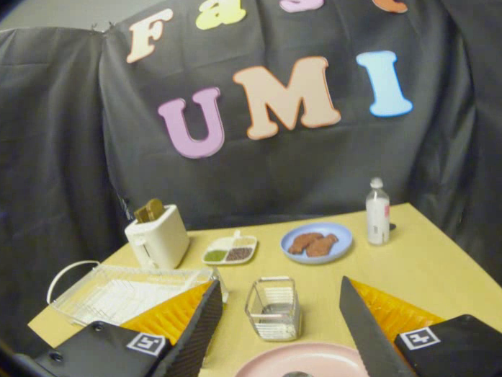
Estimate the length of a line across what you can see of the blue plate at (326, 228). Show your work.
Real size ≈ 20.4 cm
Edge pixels: (281, 245), (352, 241)
Apparent size = √((352 - 281)² + (245 - 241)²) = 71 px
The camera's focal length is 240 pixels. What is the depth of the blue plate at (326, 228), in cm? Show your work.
Depth = focal length × real size / apparent size = 240 × 20.4 / 71 = 69.0 cm
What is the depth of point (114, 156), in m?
1.01
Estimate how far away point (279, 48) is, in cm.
73.5
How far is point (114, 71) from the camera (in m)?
0.82
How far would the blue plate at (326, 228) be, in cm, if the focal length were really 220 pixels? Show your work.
Depth = focal length × real size / apparent size = 220 × 20.4 / 71 = 63.2 cm
